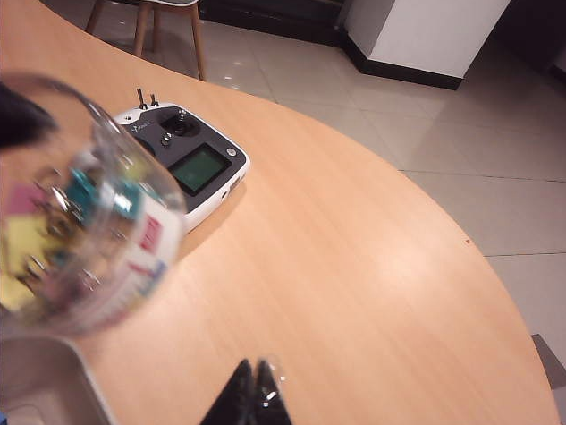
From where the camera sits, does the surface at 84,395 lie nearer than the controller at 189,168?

Yes.

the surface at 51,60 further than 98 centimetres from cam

No.

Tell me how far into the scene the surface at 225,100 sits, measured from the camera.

About 68.4 centimetres.

